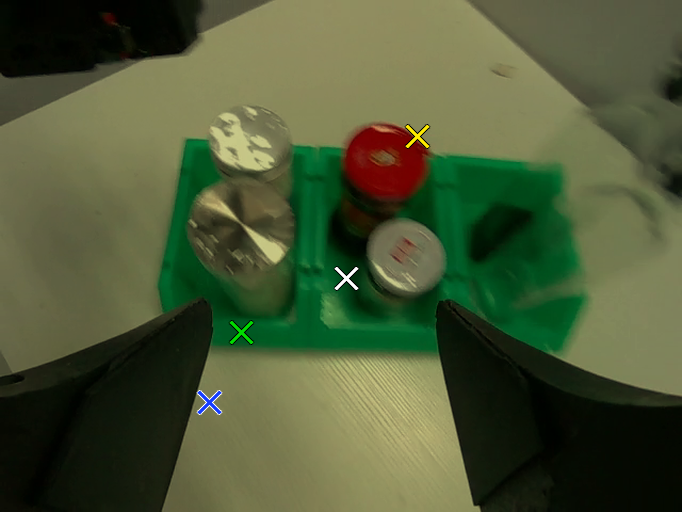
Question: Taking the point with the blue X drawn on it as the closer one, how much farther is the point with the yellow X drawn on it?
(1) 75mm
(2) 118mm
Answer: (2) 118mm

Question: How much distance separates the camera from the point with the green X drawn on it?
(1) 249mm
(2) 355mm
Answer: (2) 355mm

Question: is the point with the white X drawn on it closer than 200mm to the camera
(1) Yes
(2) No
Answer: (2) No

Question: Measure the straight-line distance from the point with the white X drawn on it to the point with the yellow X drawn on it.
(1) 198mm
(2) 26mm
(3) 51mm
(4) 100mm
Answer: (1) 198mm

